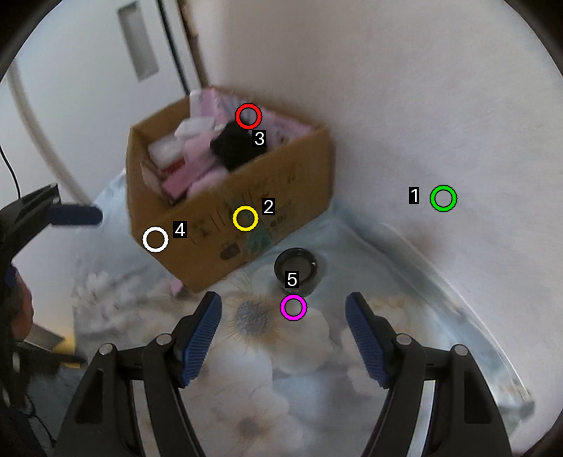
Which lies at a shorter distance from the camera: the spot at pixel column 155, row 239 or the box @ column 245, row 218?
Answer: The spot at pixel column 155, row 239
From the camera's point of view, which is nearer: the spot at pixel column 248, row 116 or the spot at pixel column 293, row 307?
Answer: The spot at pixel column 293, row 307
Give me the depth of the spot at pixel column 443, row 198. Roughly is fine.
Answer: 11 cm
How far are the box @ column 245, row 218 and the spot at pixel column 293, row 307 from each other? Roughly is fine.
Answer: 9 cm
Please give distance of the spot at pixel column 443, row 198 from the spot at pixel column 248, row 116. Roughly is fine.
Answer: 23 cm
